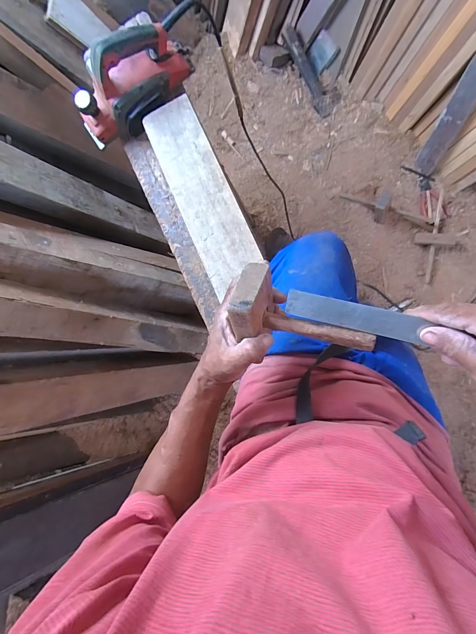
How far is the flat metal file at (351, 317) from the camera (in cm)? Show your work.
Opposite edges: (288, 293), (435, 325)
Physical span parallel to the image plane ≈ 15.8 cm
Span in the image = √((435 − 288)² + (325 − 293)²) = 150 px
Focal length ≈ 310 px
Distance = focal length × physical span ÷ span in the image = 310 × 15.8 ÷ 150 = 32.7 cm
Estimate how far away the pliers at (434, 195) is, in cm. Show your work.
Opposite edges: (424, 176), (431, 219)
Physical span parallel to the image plane ≈ 16.8 cm
Span in the image = √((431 − 424)² + (219 − 176)²) = 44 px
Distance = focal length × physical span ÷ span in the image = 310 × 16.8 ÷ 44 = 118.4 cm
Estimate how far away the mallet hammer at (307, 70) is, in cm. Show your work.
Opposite edges: (282, 33), (333, 109)
Physical span parallel to the image plane ≈ 35.8 cm
Span in the image = √((333 − 282)² + (109 − 33)²) = 92 px
Distance = focal length × physical span ÷ span in the image = 310 × 35.8 ÷ 92 = 120.6 cm
